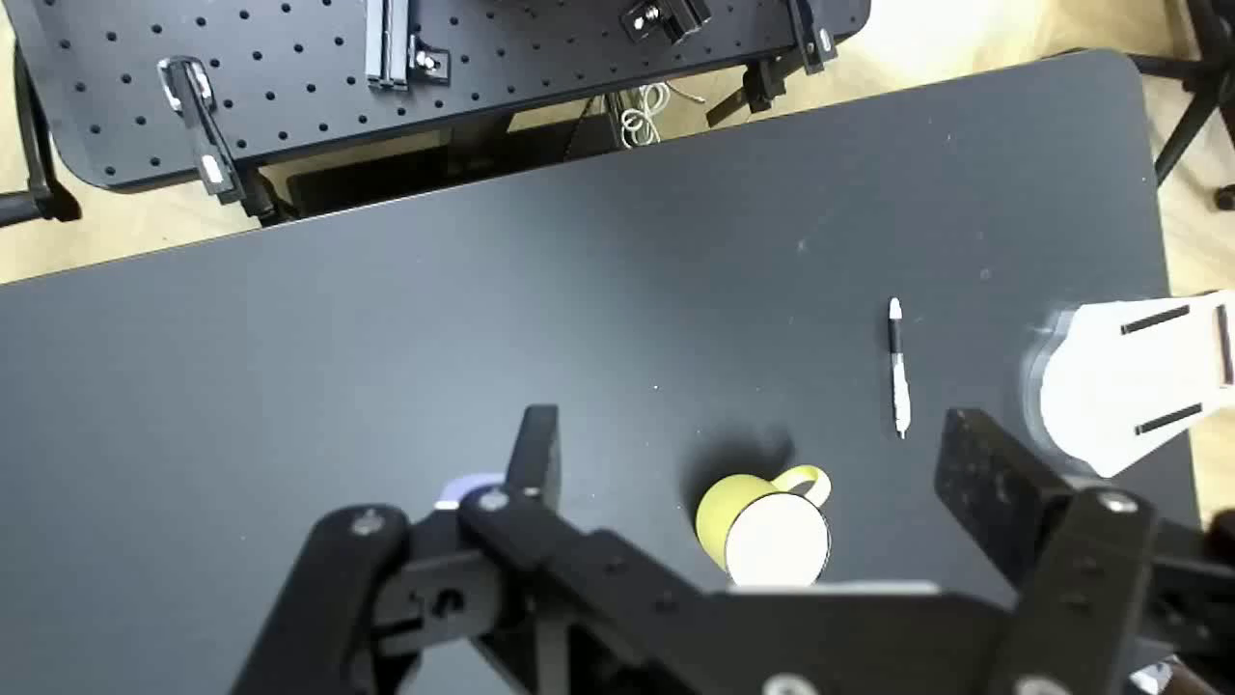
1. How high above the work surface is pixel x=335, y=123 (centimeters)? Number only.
0.0
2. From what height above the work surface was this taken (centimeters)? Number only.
60.8
